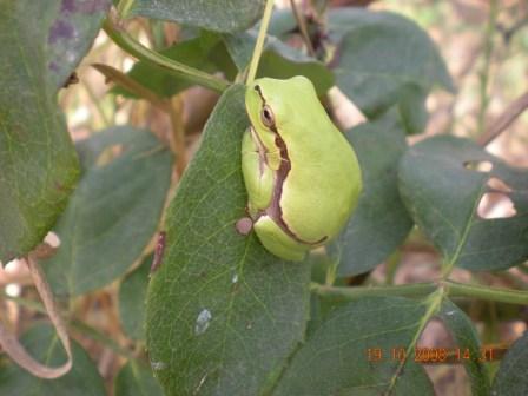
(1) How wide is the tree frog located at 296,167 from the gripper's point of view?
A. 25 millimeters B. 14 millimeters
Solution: A
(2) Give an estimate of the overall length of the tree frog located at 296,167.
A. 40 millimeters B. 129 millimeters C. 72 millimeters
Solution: A
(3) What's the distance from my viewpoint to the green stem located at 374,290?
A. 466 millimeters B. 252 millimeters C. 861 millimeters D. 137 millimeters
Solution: B
